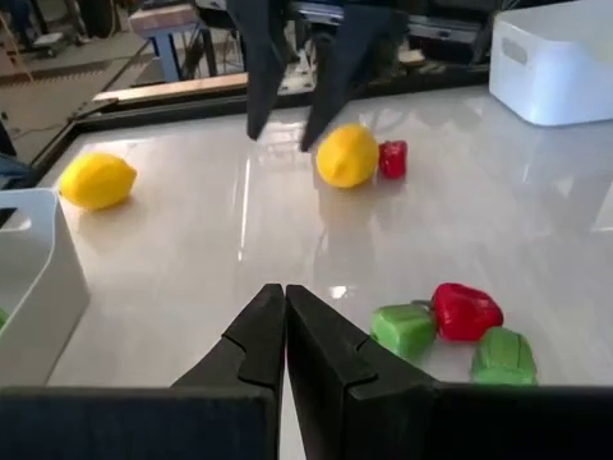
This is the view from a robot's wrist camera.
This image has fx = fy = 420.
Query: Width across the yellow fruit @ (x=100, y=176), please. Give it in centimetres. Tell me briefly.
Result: It measures about 6.1 cm.
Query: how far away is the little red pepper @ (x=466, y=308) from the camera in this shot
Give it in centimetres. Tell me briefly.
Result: The depth is 22.0 cm.
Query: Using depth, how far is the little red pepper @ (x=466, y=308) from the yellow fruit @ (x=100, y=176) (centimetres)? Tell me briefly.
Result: My estimate is 31.5 cm.
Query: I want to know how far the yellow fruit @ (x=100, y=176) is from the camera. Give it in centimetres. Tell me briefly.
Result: Looks like 38.2 cm.
